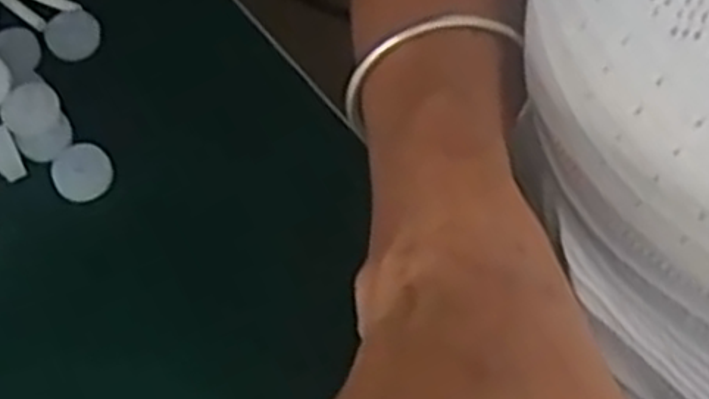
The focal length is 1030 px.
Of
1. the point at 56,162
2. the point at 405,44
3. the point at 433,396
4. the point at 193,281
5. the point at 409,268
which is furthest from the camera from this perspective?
the point at 193,281

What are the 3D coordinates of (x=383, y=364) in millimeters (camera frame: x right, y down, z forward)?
(6, 36, 226)

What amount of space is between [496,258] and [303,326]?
0.270 metres

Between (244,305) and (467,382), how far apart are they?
0.291 m

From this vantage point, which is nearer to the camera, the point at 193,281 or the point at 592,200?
the point at 592,200

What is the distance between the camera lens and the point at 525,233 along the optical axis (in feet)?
0.792

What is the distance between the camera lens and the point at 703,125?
25.0 cm

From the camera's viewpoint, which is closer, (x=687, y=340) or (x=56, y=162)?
(x=687, y=340)

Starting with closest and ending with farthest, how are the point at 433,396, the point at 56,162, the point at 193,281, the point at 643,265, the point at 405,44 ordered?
1. the point at 433,396
2. the point at 643,265
3. the point at 405,44
4. the point at 56,162
5. the point at 193,281

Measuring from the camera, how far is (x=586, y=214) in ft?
0.970

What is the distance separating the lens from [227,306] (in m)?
0.483

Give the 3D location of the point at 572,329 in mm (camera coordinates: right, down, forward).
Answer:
(46, 27, 219)

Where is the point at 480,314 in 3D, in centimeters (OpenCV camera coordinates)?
(2.7, 2.4, 22.1)

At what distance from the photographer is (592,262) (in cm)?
32.3

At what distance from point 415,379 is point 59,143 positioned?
8.45 inches

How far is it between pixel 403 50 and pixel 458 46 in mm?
18

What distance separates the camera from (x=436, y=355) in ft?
0.710

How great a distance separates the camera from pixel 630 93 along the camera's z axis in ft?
0.857

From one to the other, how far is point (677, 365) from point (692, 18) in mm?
124

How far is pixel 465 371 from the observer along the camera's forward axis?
0.207 meters

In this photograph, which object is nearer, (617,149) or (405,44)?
(617,149)

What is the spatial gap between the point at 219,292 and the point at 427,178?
9.28 inches

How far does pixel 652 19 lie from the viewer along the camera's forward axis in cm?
24.9
